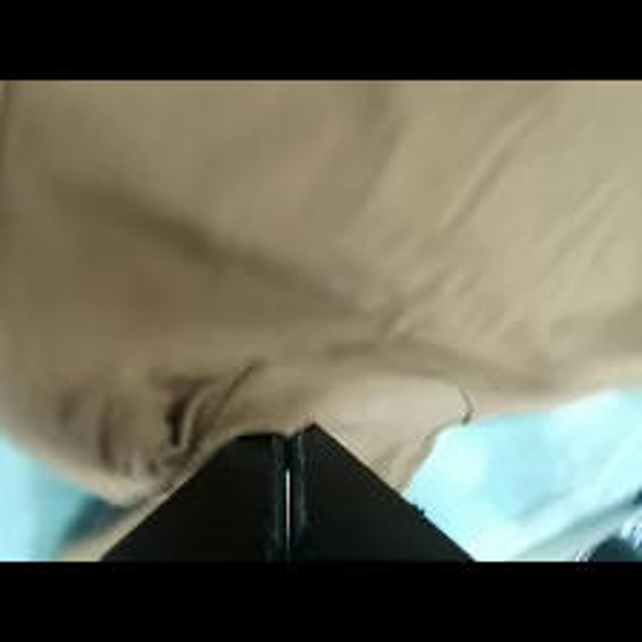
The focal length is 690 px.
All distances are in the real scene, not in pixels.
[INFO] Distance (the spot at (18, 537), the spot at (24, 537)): 0.2 cm.
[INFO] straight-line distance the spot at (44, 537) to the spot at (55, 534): 0.3 cm.
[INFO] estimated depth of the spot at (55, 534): 20.9 cm.
